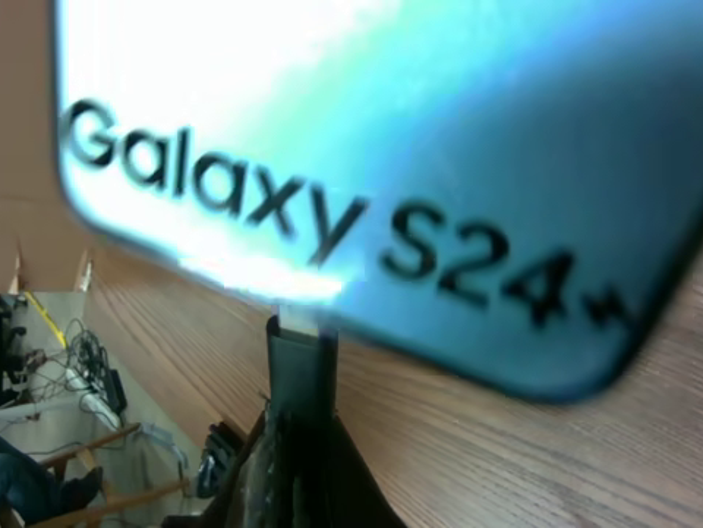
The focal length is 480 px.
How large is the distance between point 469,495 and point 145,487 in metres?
2.13

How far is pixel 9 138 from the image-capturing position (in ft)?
2.00

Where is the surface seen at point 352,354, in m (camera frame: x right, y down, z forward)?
(-0.001, 0.083, 0.442)

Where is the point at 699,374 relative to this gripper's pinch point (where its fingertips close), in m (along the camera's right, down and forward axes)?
(0.211, 0.030, 0.199)

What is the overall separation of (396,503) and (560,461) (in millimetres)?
147

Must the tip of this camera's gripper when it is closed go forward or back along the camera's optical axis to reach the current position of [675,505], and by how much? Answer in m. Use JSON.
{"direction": "forward", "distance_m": 0.204}

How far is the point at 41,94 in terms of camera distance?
61.8cm

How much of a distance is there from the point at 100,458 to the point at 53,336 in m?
0.99

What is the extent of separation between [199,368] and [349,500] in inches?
22.03

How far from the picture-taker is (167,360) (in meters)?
0.62

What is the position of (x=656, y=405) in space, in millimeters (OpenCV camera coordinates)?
(186, 87, 305)

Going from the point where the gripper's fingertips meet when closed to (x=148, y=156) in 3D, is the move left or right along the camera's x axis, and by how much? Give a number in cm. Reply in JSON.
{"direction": "left", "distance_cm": 1.6}

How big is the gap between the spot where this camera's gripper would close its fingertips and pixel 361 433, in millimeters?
361

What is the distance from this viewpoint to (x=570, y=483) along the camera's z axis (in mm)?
332

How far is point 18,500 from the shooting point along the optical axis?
4.993 ft

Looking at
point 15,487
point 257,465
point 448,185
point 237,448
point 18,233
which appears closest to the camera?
point 448,185

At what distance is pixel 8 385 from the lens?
292.8 cm

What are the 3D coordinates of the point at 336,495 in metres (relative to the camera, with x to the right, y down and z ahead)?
(-0.002, 0.030, 0.063)

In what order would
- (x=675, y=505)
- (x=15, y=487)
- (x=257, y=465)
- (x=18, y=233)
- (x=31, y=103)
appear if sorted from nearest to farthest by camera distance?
1. (x=257, y=465)
2. (x=675, y=505)
3. (x=31, y=103)
4. (x=18, y=233)
5. (x=15, y=487)

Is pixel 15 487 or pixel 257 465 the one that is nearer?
pixel 257 465

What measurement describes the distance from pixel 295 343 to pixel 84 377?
2796mm

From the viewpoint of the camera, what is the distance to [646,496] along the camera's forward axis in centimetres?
30.7

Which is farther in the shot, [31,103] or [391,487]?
[31,103]

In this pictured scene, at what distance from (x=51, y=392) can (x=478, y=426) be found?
9.784 feet

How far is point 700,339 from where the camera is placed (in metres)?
0.29

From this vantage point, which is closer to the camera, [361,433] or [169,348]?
[361,433]

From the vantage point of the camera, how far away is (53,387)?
2634mm
